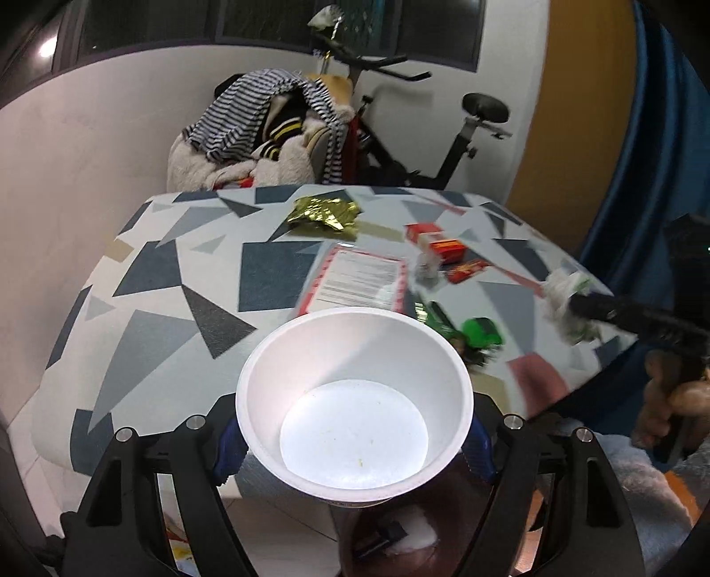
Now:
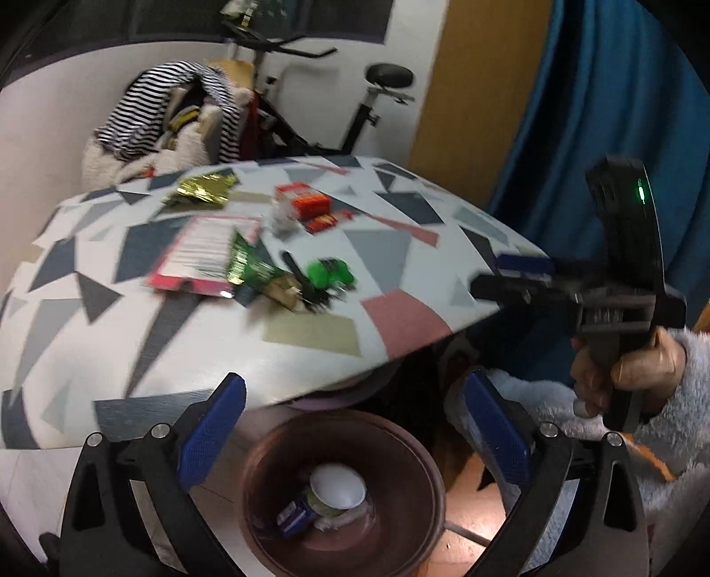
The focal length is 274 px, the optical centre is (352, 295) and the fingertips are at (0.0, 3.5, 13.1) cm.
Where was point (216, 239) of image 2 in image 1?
[364, 279]
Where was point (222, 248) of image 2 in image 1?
[375, 292]
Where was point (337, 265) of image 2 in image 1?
[490, 325]
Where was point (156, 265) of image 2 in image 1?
[303, 301]
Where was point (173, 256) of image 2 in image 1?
[320, 293]
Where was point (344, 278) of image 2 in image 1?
[496, 340]
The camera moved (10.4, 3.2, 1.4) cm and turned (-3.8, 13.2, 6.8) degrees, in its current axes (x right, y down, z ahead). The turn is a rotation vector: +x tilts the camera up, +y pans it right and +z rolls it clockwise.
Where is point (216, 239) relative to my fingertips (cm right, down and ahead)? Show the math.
In image 1: (364, 279)
Lens distortion: too large to triangulate
Estimated depth: about 30.1 cm
Right of the camera: about -16.7 cm
Down from the camera: about -6.9 cm
Offset = (right, down, depth) - fingertips = (-16.7, -6.9, 30.1) - (0.0, 3.5, 13.1) = (-16.7, -10.4, 17.0) cm
Would closing now pinch that exact spot? no
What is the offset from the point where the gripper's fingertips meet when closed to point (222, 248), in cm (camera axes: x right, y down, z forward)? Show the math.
In image 1: (375, 292)
Lens distortion: too large to triangulate
Estimated depth: about 28.9 cm
Right of the camera: about -15.1 cm
Down from the camera: about -5.4 cm
Offset = (right, down, depth) - fingertips = (-15.1, -5.4, 28.9) - (0.0, 3.5, 13.1) = (-15.1, -8.9, 15.8) cm
Would closing now pinch that exact spot? no
